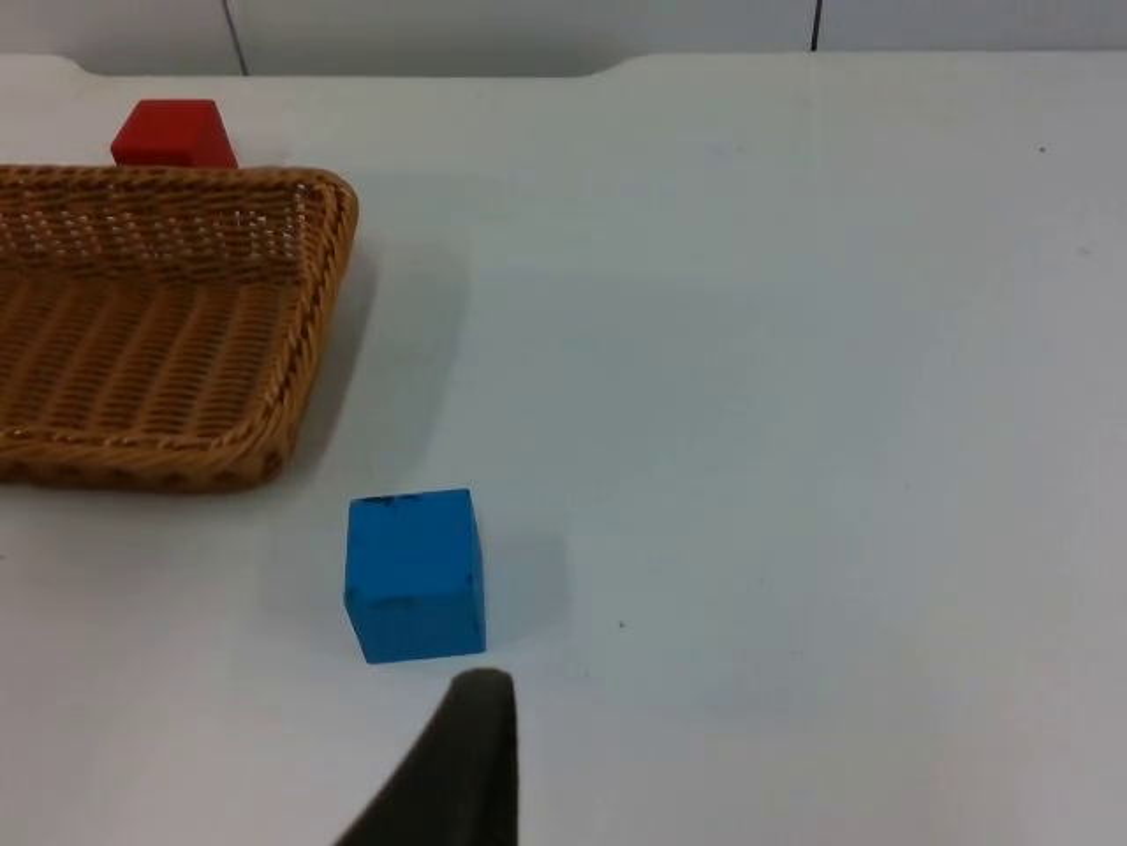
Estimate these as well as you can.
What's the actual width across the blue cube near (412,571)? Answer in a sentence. The width across the blue cube near (412,571) works out to 5.1cm.
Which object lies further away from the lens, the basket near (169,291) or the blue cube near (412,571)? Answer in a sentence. Checking the basket near (169,291) against the blue cube near (412,571), the farther from the camera turns out to be the basket.
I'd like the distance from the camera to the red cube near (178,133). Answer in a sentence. The depth of the red cube near (178,133) is 62.0cm.
